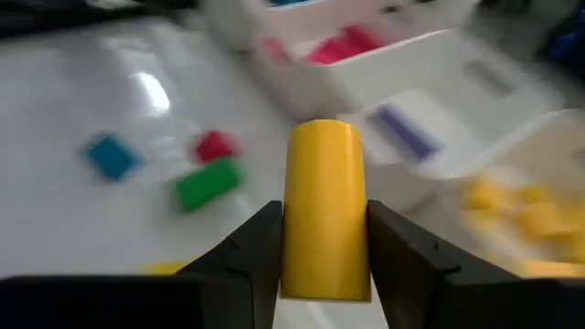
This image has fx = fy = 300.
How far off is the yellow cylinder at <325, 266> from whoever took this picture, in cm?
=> Around 8.5cm
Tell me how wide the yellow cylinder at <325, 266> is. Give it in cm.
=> Around 2.6cm
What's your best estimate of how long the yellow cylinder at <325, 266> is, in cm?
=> Around 5.9cm
